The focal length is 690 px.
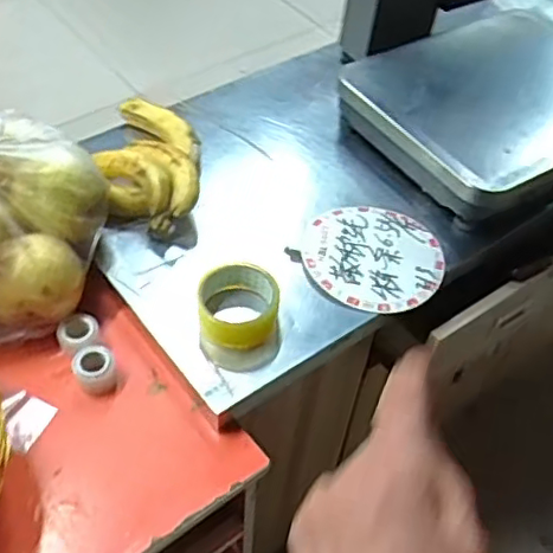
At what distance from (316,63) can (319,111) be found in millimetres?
155

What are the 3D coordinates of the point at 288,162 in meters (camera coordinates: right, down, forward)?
(0.016, -0.157, 0.957)

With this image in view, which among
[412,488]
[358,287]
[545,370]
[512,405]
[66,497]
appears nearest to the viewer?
[412,488]

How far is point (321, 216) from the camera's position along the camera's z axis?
0.877 metres

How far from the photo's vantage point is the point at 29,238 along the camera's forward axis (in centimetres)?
72.7

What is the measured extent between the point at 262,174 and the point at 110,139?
0.226 meters

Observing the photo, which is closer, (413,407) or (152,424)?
(413,407)

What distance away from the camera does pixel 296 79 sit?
1.077m

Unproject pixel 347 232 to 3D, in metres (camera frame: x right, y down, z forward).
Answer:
(0.088, -0.054, 0.859)

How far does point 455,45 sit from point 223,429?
2.268ft

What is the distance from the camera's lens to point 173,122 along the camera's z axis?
3.019 ft

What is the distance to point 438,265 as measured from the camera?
2.749ft

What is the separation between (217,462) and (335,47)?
748mm

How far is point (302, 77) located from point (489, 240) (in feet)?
1.295

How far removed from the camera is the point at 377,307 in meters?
0.788

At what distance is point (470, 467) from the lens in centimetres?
157.0

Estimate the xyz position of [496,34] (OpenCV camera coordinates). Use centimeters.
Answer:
(34.3, -37.6, 109.4)

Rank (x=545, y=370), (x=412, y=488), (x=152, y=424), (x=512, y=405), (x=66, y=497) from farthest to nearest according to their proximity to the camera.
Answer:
(x=545, y=370) → (x=512, y=405) → (x=152, y=424) → (x=66, y=497) → (x=412, y=488)

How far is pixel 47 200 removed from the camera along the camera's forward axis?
0.737 meters

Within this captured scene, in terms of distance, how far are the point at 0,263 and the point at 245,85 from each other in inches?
20.13

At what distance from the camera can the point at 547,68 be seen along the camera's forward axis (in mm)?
1031

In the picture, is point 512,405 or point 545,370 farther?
point 545,370

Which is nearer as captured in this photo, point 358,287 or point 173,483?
point 173,483
